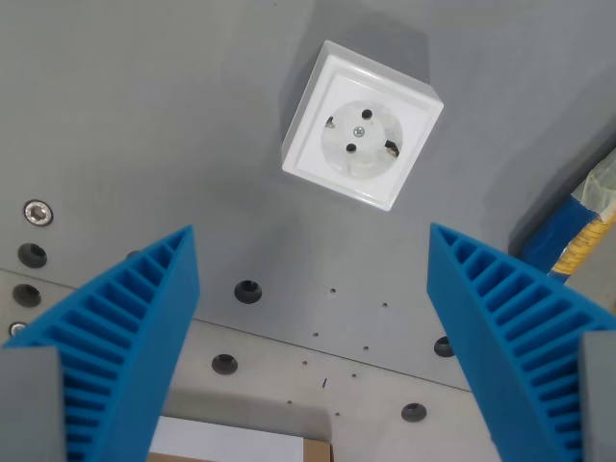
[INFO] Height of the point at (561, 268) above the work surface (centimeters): 3.5
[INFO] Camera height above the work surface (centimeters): 32.7
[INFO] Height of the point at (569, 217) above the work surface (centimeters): 2.6
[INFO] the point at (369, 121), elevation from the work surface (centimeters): 3.2
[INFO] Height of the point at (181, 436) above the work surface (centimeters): 1.7
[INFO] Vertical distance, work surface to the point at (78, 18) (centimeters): 0.0
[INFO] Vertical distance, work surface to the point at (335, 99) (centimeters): 4.8
